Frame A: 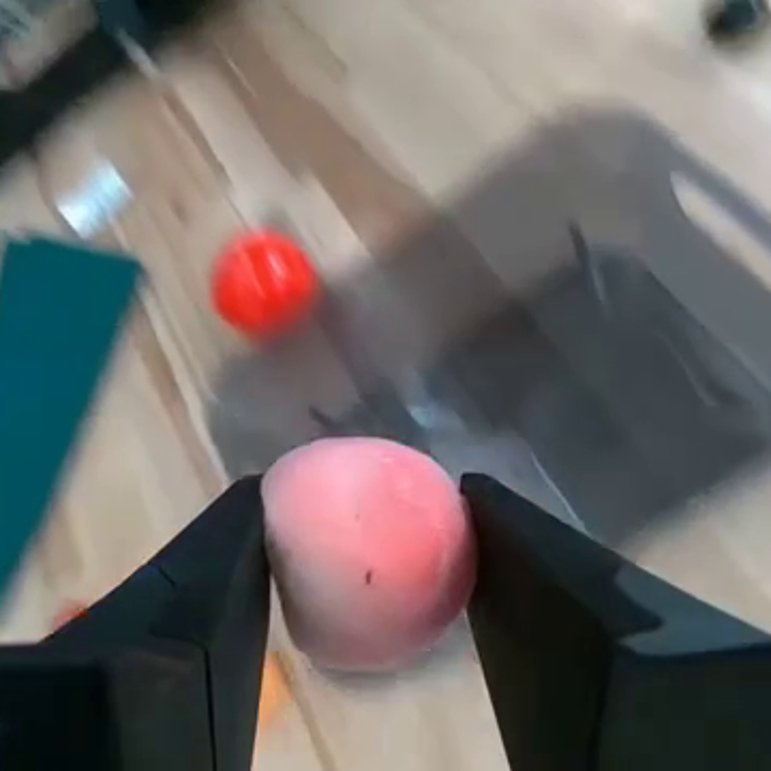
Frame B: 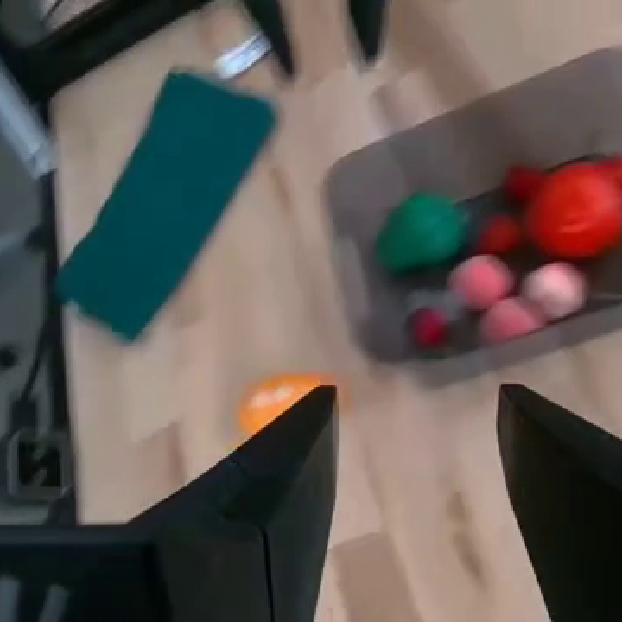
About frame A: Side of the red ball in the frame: left.
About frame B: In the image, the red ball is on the right.
